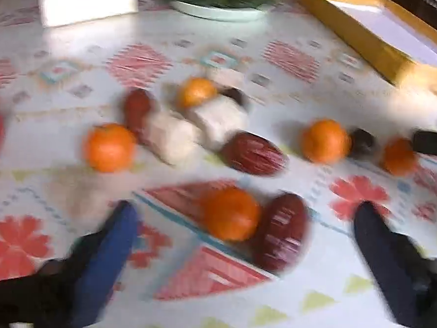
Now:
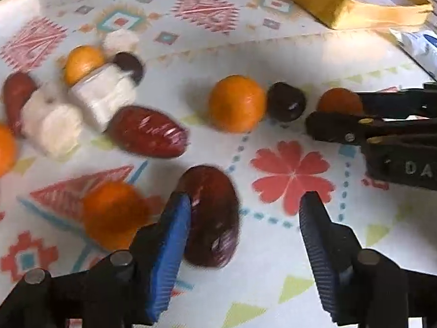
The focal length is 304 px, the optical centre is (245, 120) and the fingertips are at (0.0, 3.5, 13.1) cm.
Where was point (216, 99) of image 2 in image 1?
[308, 136]
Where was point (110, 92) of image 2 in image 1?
[227, 119]
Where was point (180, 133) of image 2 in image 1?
[282, 159]
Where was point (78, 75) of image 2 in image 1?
[193, 100]
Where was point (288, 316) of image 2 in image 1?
[351, 306]
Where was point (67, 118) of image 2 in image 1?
[189, 133]
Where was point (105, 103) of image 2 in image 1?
[223, 127]
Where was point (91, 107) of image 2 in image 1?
[212, 128]
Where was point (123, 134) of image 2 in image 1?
[236, 153]
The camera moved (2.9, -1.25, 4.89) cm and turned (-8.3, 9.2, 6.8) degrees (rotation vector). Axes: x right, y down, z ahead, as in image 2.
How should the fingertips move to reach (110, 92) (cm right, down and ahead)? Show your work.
In image 1: (227, 119)
Lens distortion: too large to triangulate
Depth ≈ 16.3 cm
Right of the camera ≈ -7.8 cm
Down from the camera ≈ -1.6 cm
From the fingertips = (right, down, depth) − fingertips = (-7.8, -1.6, 16.3) − (0.0, 3.5, 13.1) = (-7.8, -5.1, 3.2) cm
Between the fingers? no
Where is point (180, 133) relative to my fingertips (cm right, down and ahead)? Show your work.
In image 1: (282, 159)
Lens distortion: small
With the camera's turn undone = (282, 159) rotated by (8.3, -9.2, -6.8) degrees = (235, 113)
Parallax in x = 235 − 180 = 55 px
Pixels from centre = 235 − 245 = -10 px
Depth = (focal length × move right − pixels from centre × move ahead) / parallax = (304 × 2.9 − (-10) × 4.89) / 55 = (881.6 − (-48.9)) / 55 = 930.5 / 55 = 16.9 cm
Right of the camera = (x − centre x) × depth / focal length = (180 − 245) × 16.9 / 304 = -3.6 cm
Down from the camera = (y − centre y) × depth / focal length = (133 − 120) × 16.9 / 304 = 0.7 cm
From the fingertips = (right, down, depth) − fingertips = (-3.6, 0.7, 16.9) − (0.0, 3.5, 13.1) = (-3.6, -2.8, 3.8) cm
Between the fingers? no
